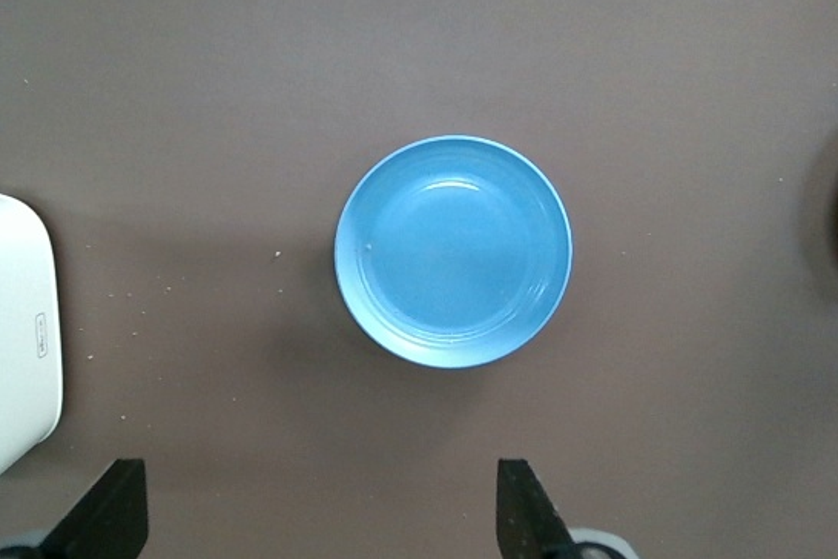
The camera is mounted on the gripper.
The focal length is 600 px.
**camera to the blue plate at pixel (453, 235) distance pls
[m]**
~0.513 m

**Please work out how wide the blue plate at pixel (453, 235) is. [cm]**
~19.6 cm

